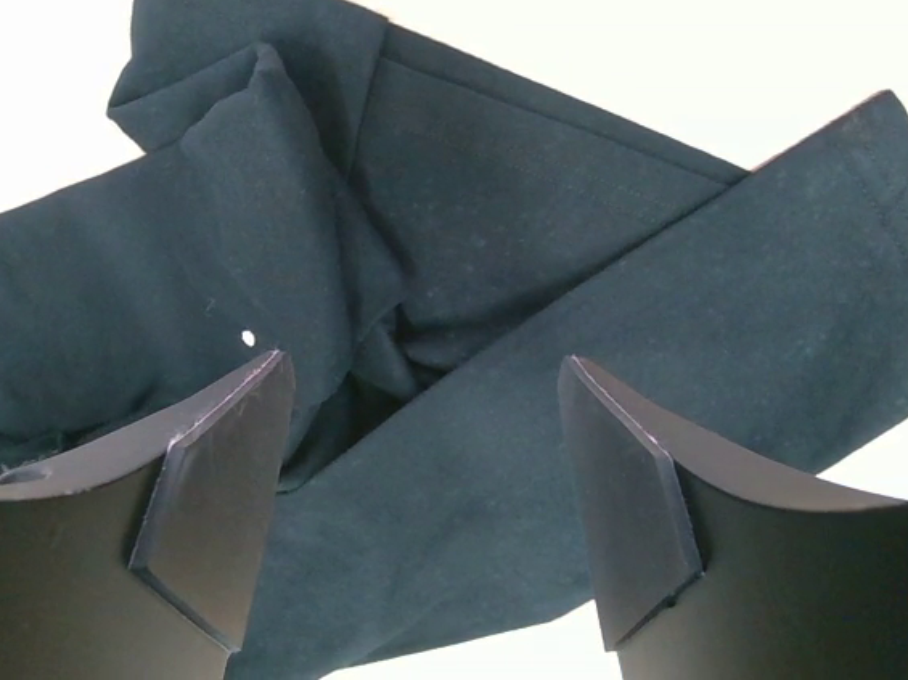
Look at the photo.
<question>How far is the black cloth at <415, 217> displaced sideways from the gripper fingers in mm? Reply in plain English.</question>
<answer>Approximately 5 mm to the left.</answer>
<question>How far forward is the black cloth at <415, 217>, measured from the fingertips along where the gripper points in mm? Reply in plain English.</question>
<answer>Approx. 98 mm.</answer>
